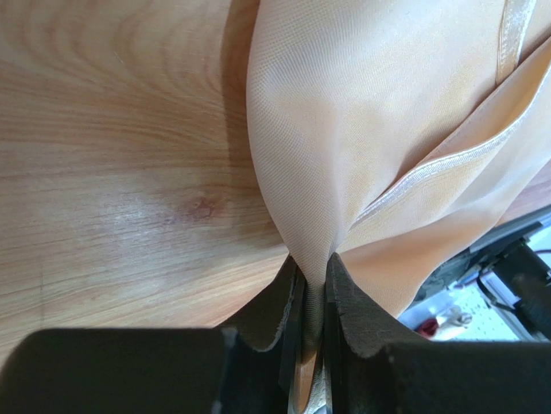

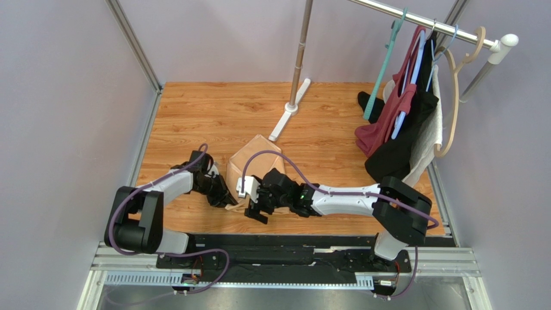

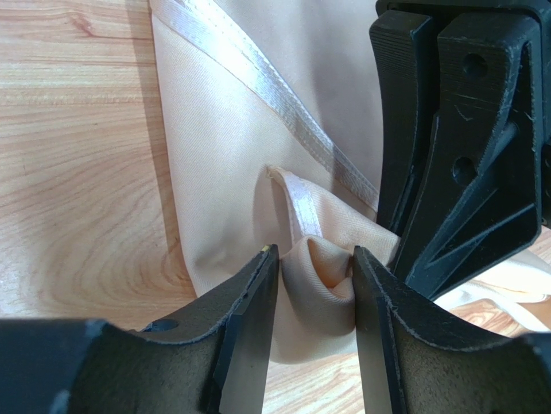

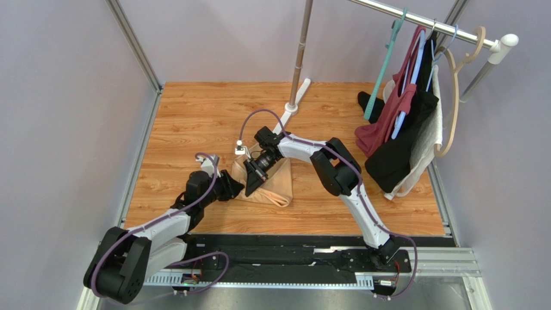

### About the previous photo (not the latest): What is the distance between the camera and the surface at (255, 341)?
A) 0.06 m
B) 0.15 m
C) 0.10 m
C

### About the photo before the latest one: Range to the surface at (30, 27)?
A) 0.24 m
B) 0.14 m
B

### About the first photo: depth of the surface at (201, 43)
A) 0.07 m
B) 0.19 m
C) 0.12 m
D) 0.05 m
A

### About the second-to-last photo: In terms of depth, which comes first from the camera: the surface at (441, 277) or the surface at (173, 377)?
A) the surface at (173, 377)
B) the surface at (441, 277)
A

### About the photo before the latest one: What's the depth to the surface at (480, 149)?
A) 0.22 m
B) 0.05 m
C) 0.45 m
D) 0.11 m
D

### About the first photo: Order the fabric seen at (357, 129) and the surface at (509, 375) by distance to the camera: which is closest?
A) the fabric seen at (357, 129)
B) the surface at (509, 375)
B

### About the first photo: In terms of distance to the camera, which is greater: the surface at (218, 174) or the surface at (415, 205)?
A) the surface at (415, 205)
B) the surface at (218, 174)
A

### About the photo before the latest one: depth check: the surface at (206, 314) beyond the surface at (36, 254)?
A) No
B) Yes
A

